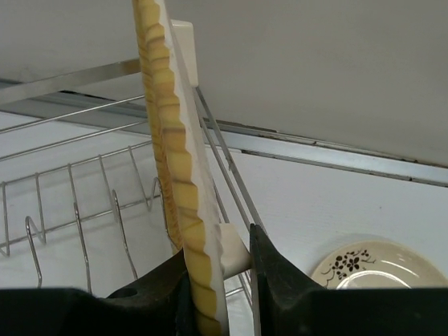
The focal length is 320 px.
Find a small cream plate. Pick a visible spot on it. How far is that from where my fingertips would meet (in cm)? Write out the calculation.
Where the fingertips would meet: pixel (232, 233), depth ≈ 14.9 cm
Small cream plate: pixel (382, 266), depth ≈ 30.0 cm
Ahead = object depth − fingertip depth = 30.0 − 14.9 = 15.1 cm
Right of the fingertips ≈ 13.7 cm
Down from the fingertips ≈ 5.1 cm
Distance = √(ahead² + right² + down²) = √(15.1² + 13.7² + 5.1²) = 21.0 cm
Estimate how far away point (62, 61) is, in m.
0.338
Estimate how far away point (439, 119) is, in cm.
33.2
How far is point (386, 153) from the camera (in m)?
0.380
